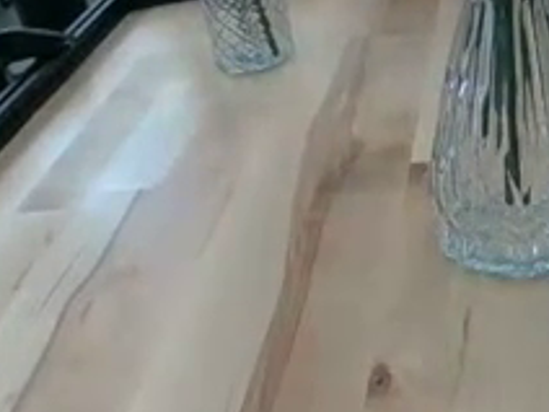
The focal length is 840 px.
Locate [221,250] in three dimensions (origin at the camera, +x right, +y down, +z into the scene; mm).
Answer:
(-25, 21, 389)

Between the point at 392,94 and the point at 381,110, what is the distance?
1.8cm

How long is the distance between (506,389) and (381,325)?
5.7 centimetres

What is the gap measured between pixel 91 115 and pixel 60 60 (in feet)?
0.309

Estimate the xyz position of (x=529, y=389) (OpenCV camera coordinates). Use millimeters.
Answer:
(83, 60, 276)

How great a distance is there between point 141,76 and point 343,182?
246 millimetres

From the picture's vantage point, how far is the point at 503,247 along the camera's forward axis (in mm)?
330

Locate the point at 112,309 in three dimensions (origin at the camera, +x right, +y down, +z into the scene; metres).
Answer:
(-0.072, 0.046, 0.366)

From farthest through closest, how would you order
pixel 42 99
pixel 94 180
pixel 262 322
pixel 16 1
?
pixel 16 1 > pixel 42 99 > pixel 94 180 > pixel 262 322

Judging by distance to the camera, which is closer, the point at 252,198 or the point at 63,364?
the point at 63,364

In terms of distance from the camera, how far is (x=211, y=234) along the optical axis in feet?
1.320

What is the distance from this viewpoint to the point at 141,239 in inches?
16.31

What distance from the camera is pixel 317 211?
0.401 metres

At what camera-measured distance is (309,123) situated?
1.591ft

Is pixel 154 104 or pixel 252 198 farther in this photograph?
pixel 154 104

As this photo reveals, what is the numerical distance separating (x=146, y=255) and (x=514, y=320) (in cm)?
17.5

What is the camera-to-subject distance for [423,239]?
0.364 metres

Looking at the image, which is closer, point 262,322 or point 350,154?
point 262,322

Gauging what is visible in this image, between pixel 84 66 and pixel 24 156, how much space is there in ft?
0.482

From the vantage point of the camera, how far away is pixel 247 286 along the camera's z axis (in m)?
0.359

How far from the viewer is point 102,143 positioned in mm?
527

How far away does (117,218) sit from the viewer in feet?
1.437

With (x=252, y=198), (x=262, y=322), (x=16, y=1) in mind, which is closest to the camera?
(x=262, y=322)
